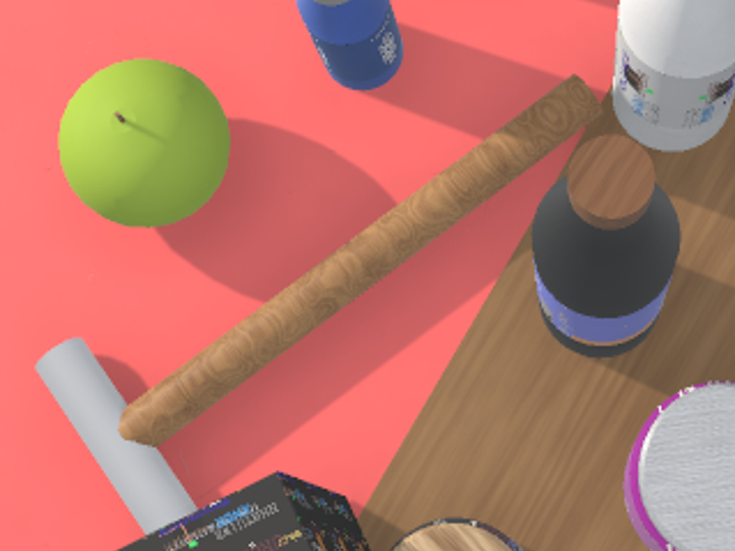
What's the camera's distance to the point at 669,476?
Depth: 24.6 inches.
What's the camera's distance to the point at 632,123?
Depth: 29.1 inches.
What's the camera's distance to the point at 611,482?
Depth: 28.7 inches.
